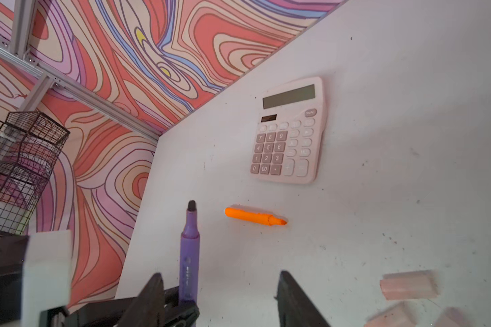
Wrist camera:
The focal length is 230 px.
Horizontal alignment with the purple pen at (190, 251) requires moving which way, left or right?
left
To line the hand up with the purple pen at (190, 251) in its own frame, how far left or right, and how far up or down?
left 0.018 m, then down 0.049 m
